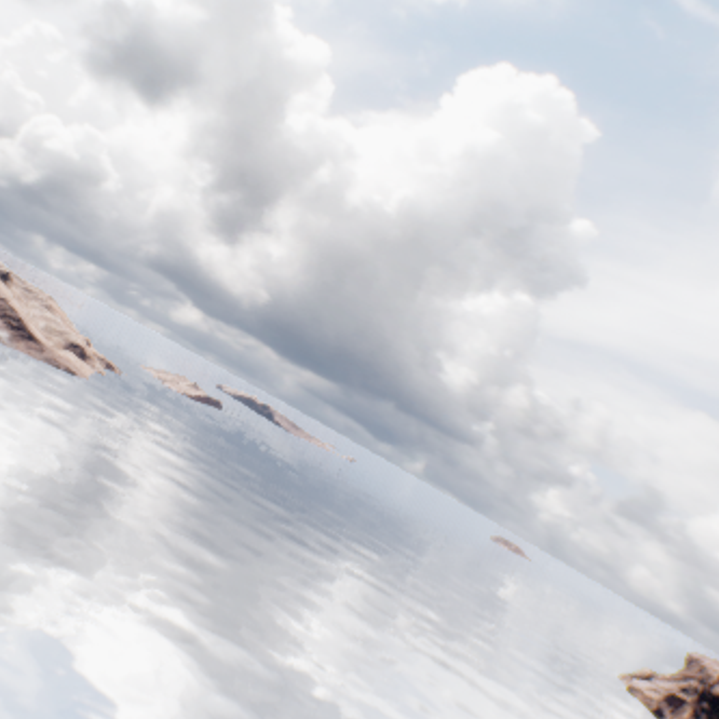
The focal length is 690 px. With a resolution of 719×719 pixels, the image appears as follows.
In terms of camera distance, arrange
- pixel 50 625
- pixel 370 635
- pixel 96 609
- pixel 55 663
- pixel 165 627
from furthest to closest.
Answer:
1. pixel 370 635
2. pixel 165 627
3. pixel 96 609
4. pixel 50 625
5. pixel 55 663

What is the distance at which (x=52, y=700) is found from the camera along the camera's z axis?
35.6 m

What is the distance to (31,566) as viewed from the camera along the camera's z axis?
4746 centimetres

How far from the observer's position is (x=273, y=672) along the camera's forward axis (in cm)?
5556

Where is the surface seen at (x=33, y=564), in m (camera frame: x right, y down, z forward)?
(-23.79, 14.92, 47.93)

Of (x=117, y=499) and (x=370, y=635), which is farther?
(x=370, y=635)

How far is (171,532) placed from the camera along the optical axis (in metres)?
73.5

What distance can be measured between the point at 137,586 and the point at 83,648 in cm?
1342

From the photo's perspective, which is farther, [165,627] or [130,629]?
[165,627]

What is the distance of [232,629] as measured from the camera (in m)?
58.7

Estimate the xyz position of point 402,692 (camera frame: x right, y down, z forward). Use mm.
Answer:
(3153, 30766, 68995)

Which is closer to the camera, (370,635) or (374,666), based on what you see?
(374,666)

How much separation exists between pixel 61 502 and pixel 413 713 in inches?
1448

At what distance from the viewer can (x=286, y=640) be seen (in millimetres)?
63777

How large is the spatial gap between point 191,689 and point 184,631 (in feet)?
25.7

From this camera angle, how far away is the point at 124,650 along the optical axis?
44.8 metres

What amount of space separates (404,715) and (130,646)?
2812 cm

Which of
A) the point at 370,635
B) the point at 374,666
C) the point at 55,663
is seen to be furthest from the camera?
the point at 370,635

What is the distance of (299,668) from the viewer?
5952 cm

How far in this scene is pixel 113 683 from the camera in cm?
4062

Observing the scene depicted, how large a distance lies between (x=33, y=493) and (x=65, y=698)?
94.2 ft

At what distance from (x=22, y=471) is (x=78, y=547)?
13.7 metres

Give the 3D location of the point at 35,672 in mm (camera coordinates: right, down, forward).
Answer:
(-17957, 17220, 36840)
